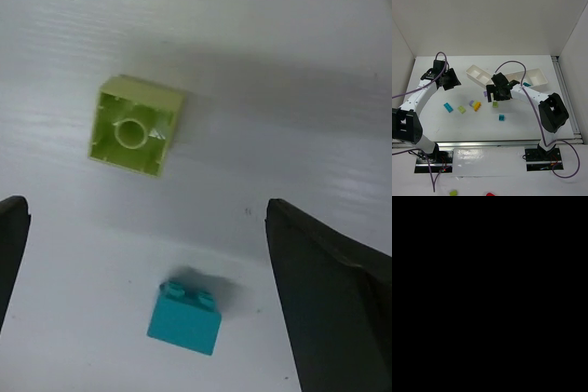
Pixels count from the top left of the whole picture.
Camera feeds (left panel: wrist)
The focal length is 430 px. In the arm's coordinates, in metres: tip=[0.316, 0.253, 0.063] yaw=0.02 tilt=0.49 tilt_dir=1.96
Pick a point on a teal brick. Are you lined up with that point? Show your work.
Teal brick: pixel (185, 320)
Where the gripper would land: (160, 175)
Gap right in the picture ≈ 0.013 m
Gap up in the picture ≈ -0.071 m
Picture right, in the arm's axes = (cos(yaw), sin(yaw)) = (cos(0.02), sin(0.02)) = (1.000, 0.020)
Picture up, in the arm's axes = (-sin(yaw), cos(yaw)) = (-0.020, 1.000)
Move = gap right · picture right + gap up · picture up = 0.013 · (1.000, 0.020) + (-0.071) · (-0.020, 1.000) = (0.014, -0.071) m
Goal = tip + move = (0.316, 0.253) + (0.014, -0.071) = (0.330, 0.182) m
Distance to move = √(0.014² + (-0.071)²) = 0.072 m
Lined up (within 0.02 m)? 0.072 ≥ 0.02, so no
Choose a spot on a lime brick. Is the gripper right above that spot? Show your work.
Lime brick: pixel (136, 124)
Where the gripper would land: (160, 175)
Gap right in the picture ≈ -0.011 m
Gap up in the picture ≈ 0.020 m
Picture right, in the arm's axes = (cos(yaw), sin(yaw)) = (cos(0.02), sin(0.02)) = (1.000, 0.020)
Picture up, in the arm's axes = (-sin(yaw), cos(yaw)) = (-0.020, 1.000)
Move = gap right · picture right + gap up · picture up = -0.011 · (1.000, 0.020) + 0.020 · (-0.020, 1.000) = (-0.011, 0.020) m
Goal = tip + move = (0.316, 0.253) + (-0.011, 0.020) = (0.305, 0.273) m
Distance to move = √((-0.011)² + 0.020²) = 0.023 m
Lined up (within 0.02 m)? 0.023 ≥ 0.02, so no
